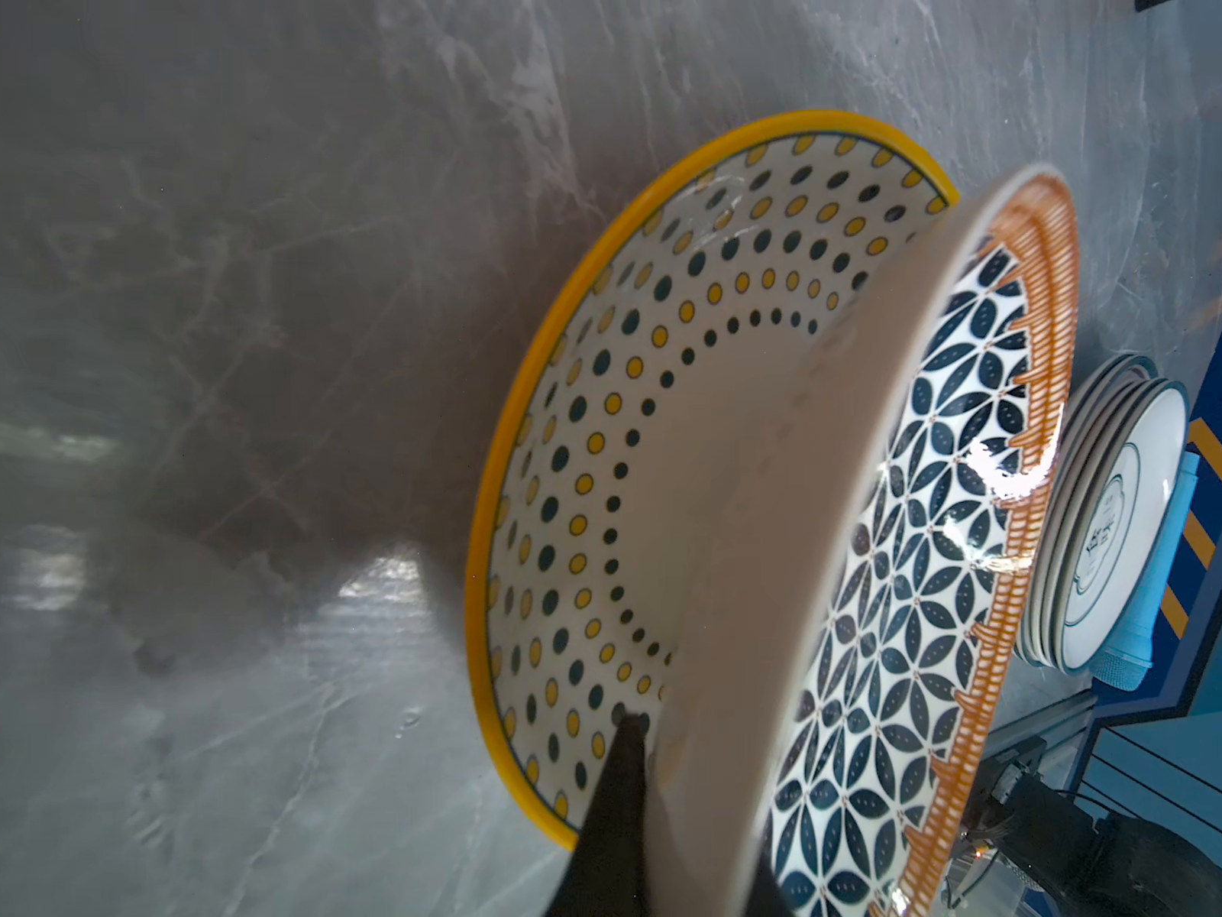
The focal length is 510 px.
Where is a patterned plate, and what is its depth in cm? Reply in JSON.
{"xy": [735, 262], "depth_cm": 14.3}
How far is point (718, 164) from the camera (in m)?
0.10
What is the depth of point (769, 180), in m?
0.12
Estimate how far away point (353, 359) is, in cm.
10.7
